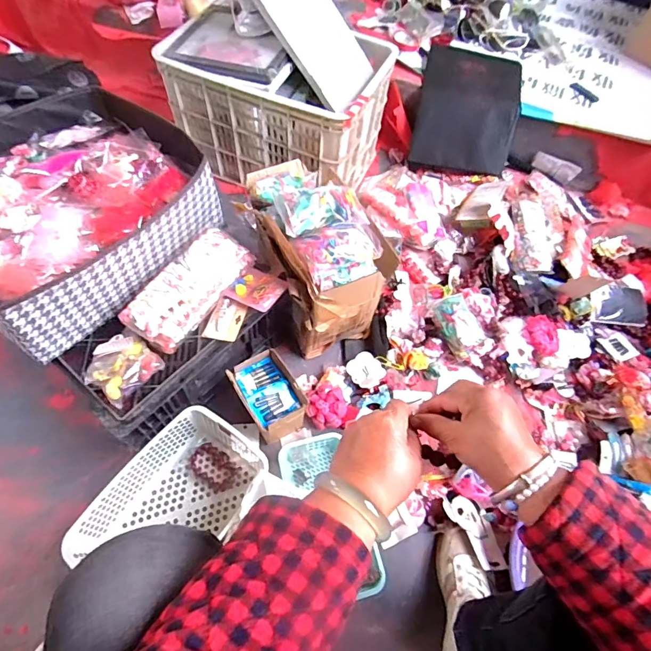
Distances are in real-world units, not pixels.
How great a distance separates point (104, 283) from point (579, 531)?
0.648m

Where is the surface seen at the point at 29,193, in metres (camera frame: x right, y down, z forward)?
(-0.479, -0.214, 0.679)

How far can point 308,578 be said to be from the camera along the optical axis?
28.3cm

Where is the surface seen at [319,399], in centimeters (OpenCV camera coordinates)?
(-1.2, 14.9, 85.0)

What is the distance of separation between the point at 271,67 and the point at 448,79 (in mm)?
575

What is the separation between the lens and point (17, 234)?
2.039ft

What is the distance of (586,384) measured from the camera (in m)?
0.914

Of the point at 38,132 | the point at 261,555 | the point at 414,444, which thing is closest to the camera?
the point at 261,555

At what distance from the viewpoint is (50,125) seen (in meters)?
0.775

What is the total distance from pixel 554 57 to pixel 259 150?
105.6 cm

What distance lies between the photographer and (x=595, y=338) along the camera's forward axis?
3.209 ft

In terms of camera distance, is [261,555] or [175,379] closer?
[261,555]

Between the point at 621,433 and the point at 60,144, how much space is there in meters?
1.187

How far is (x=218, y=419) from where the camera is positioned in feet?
2.471

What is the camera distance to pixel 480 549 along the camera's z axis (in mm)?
711

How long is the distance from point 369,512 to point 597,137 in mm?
1330

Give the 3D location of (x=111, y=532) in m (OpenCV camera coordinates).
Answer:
(-0.371, 0.360, 0.729)

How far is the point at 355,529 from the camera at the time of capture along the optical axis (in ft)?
1.037

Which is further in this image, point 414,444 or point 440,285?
point 440,285

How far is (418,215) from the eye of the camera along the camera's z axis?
3.483ft

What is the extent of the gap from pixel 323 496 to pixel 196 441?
560mm

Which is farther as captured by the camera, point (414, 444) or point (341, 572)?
point (414, 444)

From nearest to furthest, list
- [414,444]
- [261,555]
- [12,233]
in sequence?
[261,555] < [414,444] < [12,233]
